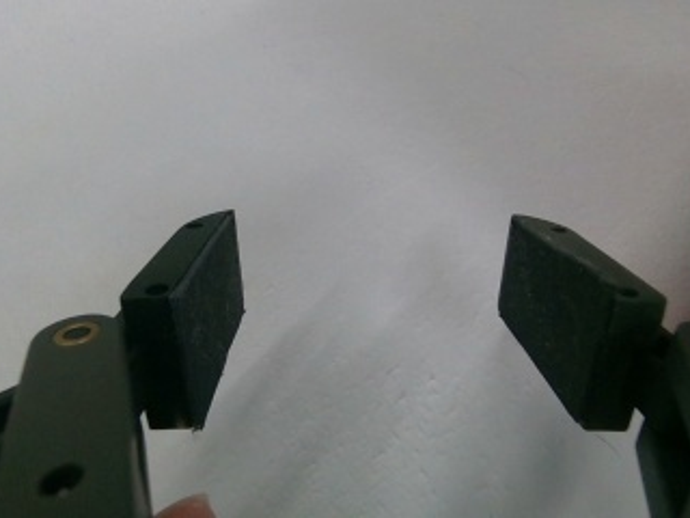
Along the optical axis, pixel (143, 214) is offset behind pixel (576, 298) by 8.6 cm.
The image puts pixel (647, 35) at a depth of 19.0 cm.
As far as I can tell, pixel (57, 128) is 17.6 cm from the camera.
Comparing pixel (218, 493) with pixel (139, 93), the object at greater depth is pixel (139, 93).
